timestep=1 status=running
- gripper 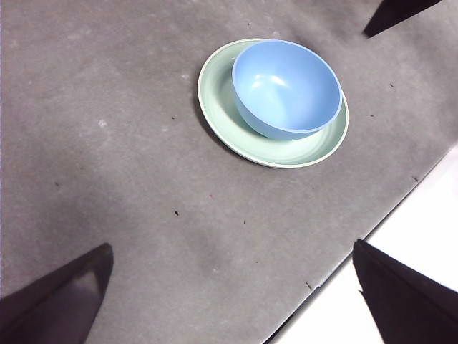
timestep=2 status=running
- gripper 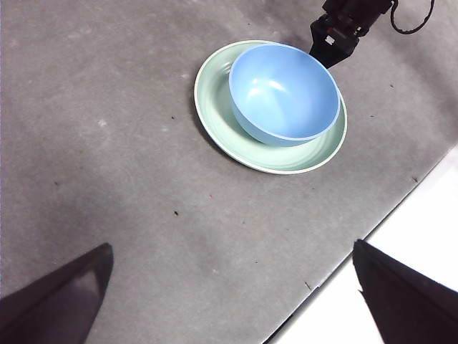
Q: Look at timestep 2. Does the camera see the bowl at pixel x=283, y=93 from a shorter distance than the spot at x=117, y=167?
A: No
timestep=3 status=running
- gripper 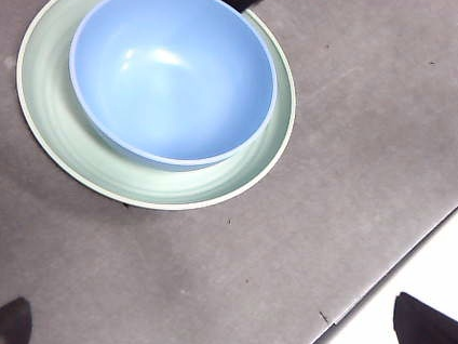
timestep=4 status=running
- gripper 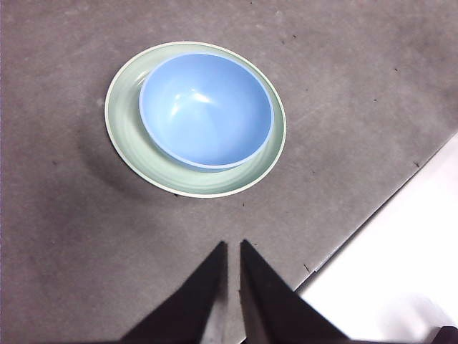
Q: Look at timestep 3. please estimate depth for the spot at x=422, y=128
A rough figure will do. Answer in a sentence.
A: It's about 0.43 metres away.
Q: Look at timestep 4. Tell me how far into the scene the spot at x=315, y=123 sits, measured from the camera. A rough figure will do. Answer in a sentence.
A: It's 0.42 metres away.
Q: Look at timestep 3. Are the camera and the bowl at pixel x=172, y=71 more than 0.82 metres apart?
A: No
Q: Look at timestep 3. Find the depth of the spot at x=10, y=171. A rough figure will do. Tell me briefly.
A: Roughly 0.33 metres from the viewpoint.
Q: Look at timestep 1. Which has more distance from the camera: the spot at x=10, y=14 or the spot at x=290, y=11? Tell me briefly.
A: The spot at x=290, y=11, I'd say.
